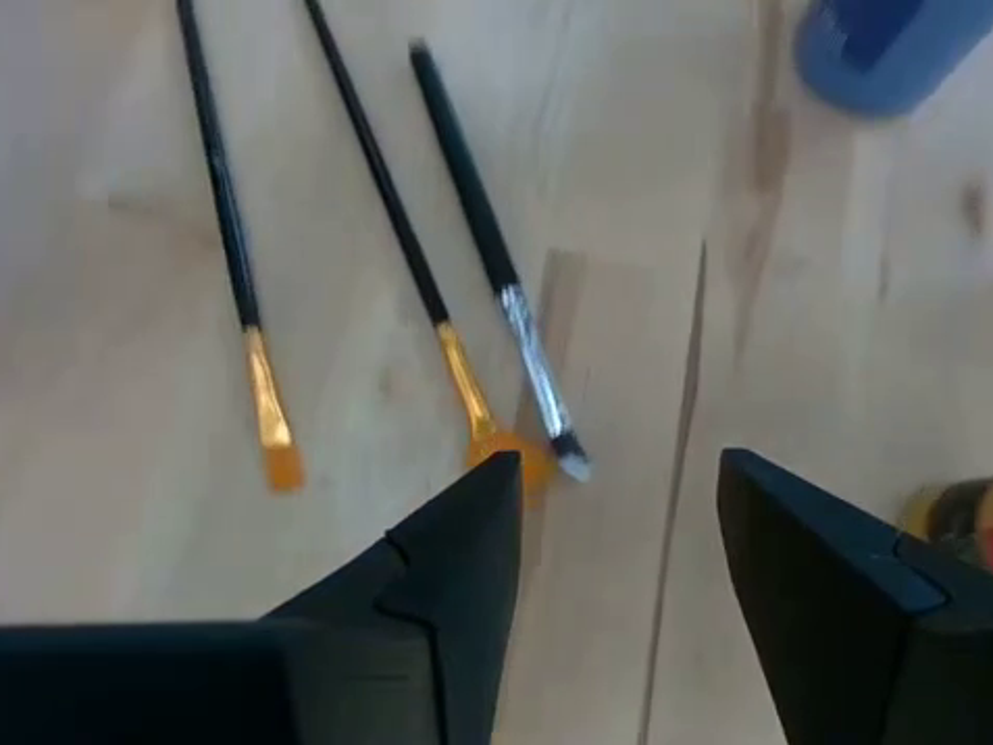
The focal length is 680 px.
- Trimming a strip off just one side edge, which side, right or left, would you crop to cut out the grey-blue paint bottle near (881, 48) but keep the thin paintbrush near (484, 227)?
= right
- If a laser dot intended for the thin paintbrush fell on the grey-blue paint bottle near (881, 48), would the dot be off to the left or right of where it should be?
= right
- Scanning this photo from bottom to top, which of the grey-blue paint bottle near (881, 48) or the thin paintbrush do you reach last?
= the grey-blue paint bottle
